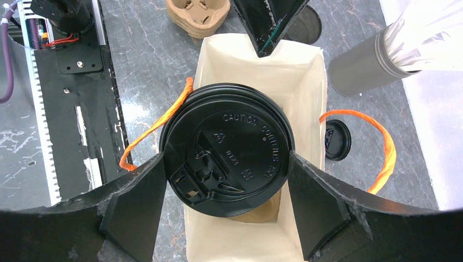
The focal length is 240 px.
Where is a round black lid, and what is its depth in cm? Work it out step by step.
Position in the image: (226, 150)
Opposite edges: (184, 203), (270, 99)
Apparent span = √((270 − 184)² + (203 − 99)²) = 135 px
True span ≈ 8.5 cm
Distance from the camera = focal length × true span / apparent span = 240 × 8.5 / 135 = 15.1 cm
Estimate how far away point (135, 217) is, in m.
0.094
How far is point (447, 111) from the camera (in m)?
0.579
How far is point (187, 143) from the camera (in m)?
0.139
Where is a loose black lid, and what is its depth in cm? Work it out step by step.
Position in the image: (336, 139)
Opposite edges: (338, 119), (338, 160)
Apparent span = 160 − 119 = 41 px
True span ≈ 9.3 cm
Distance from the camera = focal length × true span / apparent span = 240 × 9.3 / 41 = 54.4 cm
